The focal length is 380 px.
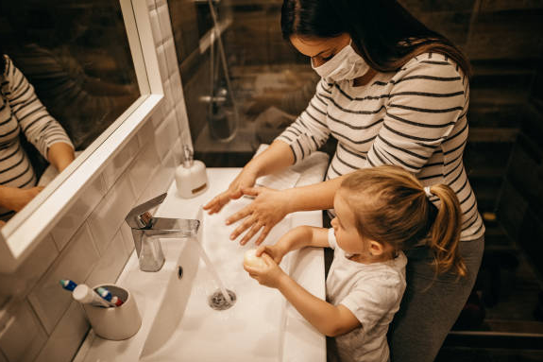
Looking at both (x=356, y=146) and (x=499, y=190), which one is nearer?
(x=356, y=146)

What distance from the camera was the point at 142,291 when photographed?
0.86m

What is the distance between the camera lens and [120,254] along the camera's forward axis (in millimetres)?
918

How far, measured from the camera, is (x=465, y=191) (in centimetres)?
101

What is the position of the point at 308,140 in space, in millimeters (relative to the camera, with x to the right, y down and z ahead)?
(122, -135, 1253)

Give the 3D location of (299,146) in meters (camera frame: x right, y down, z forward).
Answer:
(0.09, -0.11, 1.25)

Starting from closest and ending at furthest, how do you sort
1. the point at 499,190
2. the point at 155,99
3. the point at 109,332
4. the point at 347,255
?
the point at 109,332 < the point at 347,255 < the point at 155,99 < the point at 499,190

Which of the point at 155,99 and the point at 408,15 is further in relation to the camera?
the point at 155,99

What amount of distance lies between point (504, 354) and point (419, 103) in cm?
131

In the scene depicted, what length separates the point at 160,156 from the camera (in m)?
1.18

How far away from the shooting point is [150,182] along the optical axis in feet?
3.66

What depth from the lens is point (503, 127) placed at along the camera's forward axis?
179 centimetres

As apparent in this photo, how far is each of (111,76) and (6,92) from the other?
0.34m

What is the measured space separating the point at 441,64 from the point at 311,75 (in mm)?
711

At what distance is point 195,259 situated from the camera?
103 centimetres

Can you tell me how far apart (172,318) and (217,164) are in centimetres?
84

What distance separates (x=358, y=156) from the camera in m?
1.06

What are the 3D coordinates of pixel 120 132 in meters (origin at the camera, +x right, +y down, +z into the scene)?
(-0.37, -0.12, 0.93)

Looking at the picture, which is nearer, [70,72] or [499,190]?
[70,72]

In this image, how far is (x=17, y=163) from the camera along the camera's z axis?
0.69m

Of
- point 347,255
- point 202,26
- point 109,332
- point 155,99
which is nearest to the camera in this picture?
point 109,332

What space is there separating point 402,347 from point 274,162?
64 centimetres

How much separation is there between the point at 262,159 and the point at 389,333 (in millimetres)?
621
